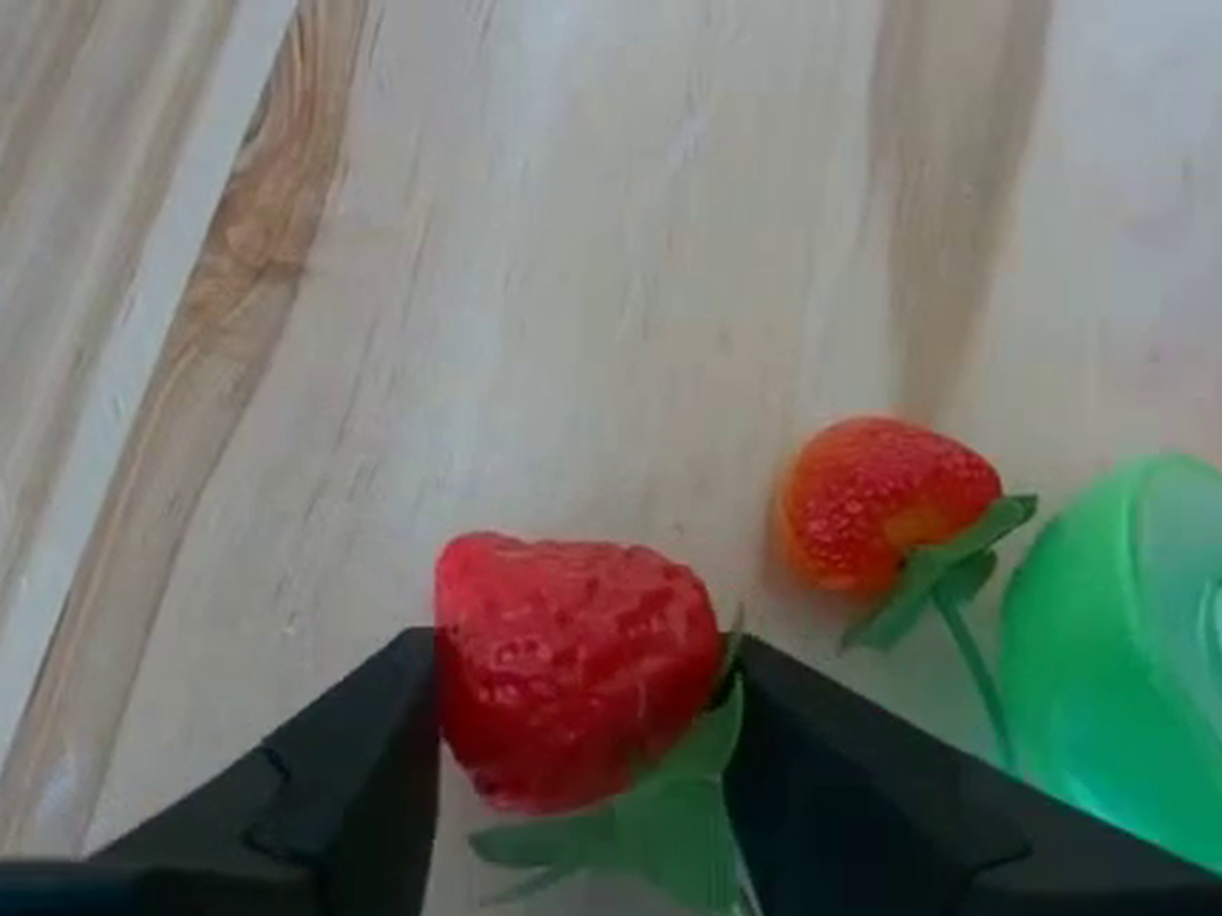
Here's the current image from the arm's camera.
- In Hebrew reading order, which of the small red fruit at (886, 486) or the red strawberry at (576, 628) would be read last?
- the red strawberry
- If the small red fruit at (886, 486) got shoved away from the red strawberry at (576, 628), would it move to the right from the camera's view?
- yes
- Trimming the image upward from its lower edge, which of the red strawberry at (576, 628) or the small red fruit at (886, 486) is the last to be trimmed off?
- the small red fruit
